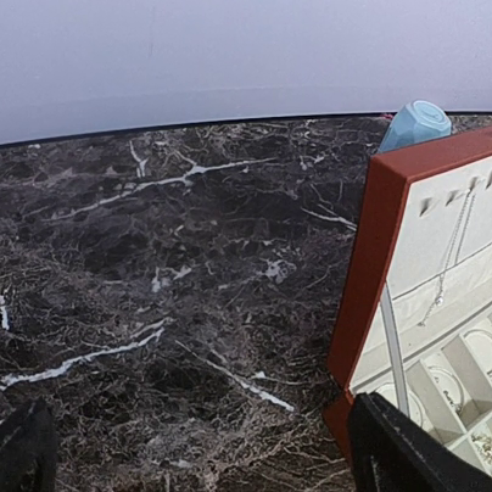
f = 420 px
Query: With sorted(objs, key=lambda o: -o.x), would the lid at (x=452, y=205) appear after or before a detection at the image's centre column?
Result: before
Query: Should a person facing the camera turn right to look at the lid at (x=452, y=205)?
Result: no
Query: If I pad the canvas so the box at (x=439, y=322) ends up centred, which side needs no padding, right or left?
Result: left
Query: Which half, top or bottom, does the box at (x=439, y=322) occupy after the frame is given a three-quarter turn anticlockwise?
Result: bottom
